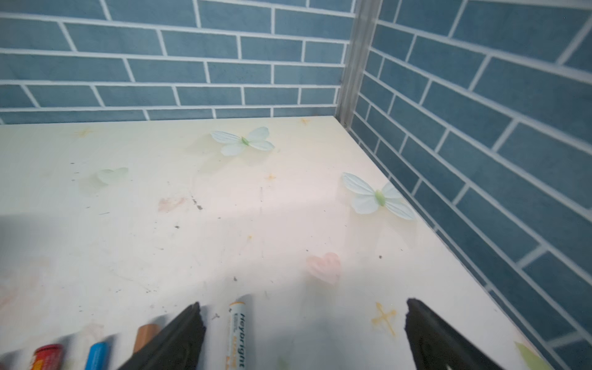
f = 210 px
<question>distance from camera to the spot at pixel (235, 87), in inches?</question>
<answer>16.4 inches.</answer>
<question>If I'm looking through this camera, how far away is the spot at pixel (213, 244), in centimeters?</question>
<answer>21.9 centimeters.</answer>
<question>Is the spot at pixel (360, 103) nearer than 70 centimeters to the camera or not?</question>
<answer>Yes.</answer>
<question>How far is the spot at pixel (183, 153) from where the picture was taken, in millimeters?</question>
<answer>328 millimeters.</answer>
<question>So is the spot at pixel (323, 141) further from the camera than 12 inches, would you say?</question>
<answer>Yes.</answer>
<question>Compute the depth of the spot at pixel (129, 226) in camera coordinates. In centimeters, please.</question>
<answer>22.2 centimeters.</answer>
